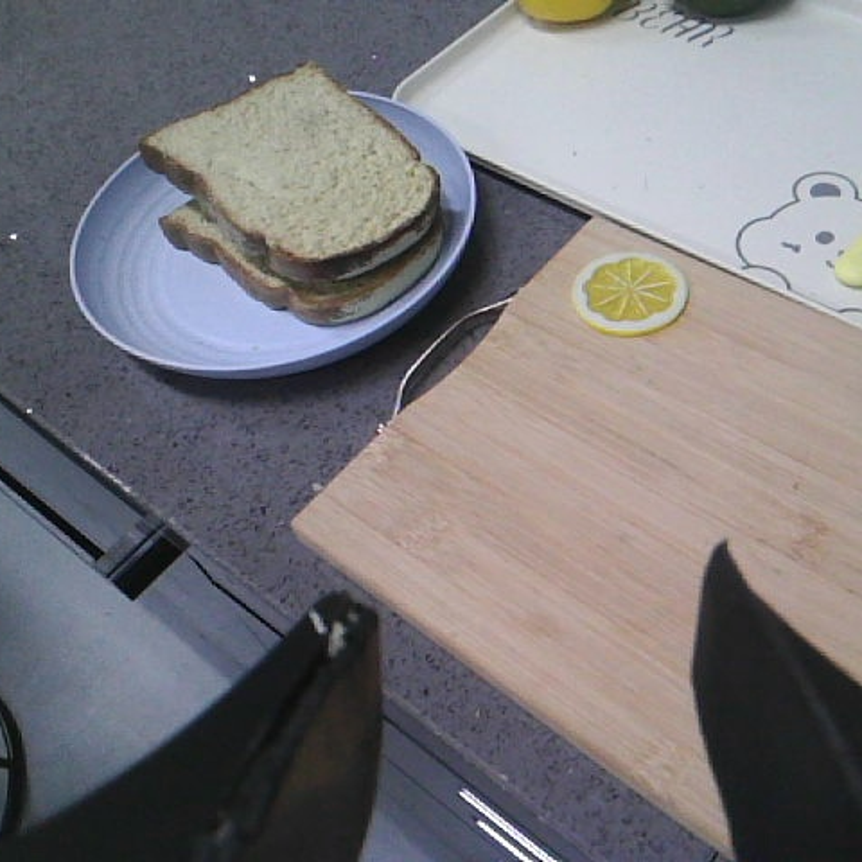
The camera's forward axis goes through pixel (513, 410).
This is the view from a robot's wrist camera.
### If the gripper's fingertips are the origin and the axes are the camera's (x right, y down, z forward), what are the bread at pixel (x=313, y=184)'s coordinates in cm?
-10.8, -15.0, 34.8

### Assuming camera axes x right, y down, z forward, what's the position vector of the yellow lemon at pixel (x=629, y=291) with respect to the gripper fingertips, in cm?
5.6, -9.2, 33.2

